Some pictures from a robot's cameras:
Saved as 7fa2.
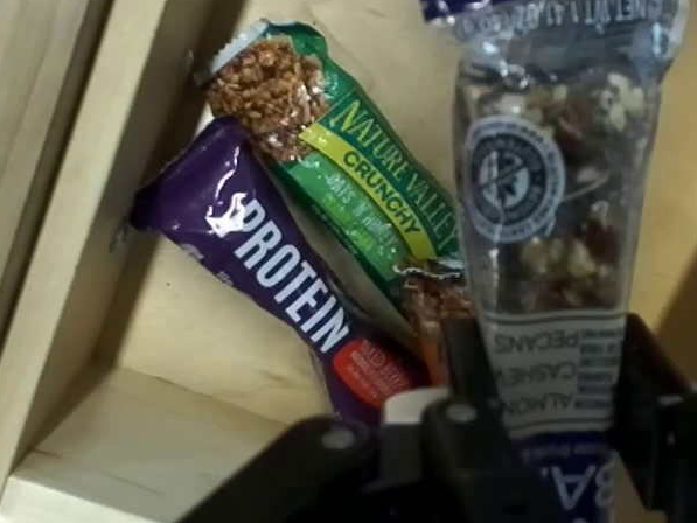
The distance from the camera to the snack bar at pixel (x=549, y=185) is 5.3 inches.
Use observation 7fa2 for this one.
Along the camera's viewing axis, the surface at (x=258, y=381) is 13.2 inches out.
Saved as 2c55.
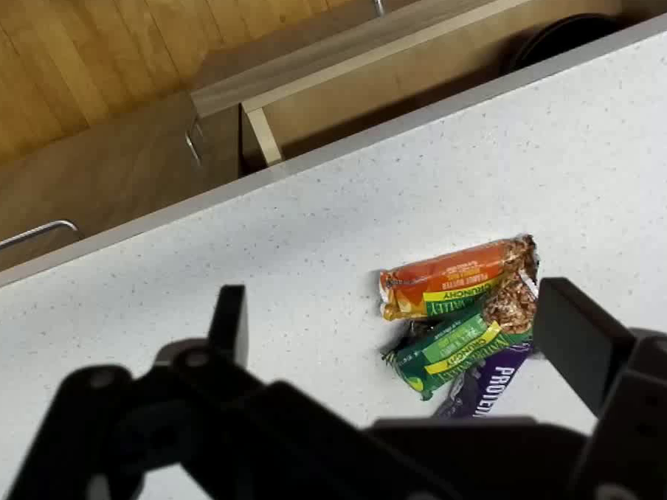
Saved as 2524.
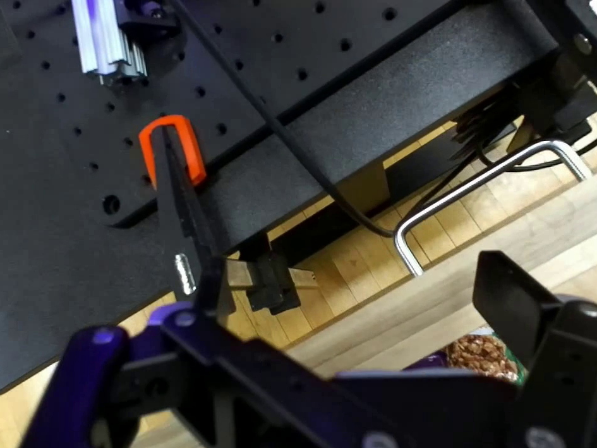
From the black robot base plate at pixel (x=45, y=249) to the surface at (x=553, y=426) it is 11.0 inches.
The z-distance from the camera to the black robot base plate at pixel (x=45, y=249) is 10.8 inches.
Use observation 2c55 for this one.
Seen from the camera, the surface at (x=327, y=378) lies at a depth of 18.7 inches.
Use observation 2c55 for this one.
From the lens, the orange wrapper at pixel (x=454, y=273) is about 16.3 inches away.
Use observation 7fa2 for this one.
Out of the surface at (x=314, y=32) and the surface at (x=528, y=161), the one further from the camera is the surface at (x=314, y=32).
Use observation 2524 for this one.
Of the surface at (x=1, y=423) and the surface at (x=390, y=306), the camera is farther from the surface at (x=1, y=423).
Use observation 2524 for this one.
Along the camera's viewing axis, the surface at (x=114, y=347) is 4.0 inches out.
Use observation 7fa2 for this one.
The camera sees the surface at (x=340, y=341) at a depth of 11.6 inches.
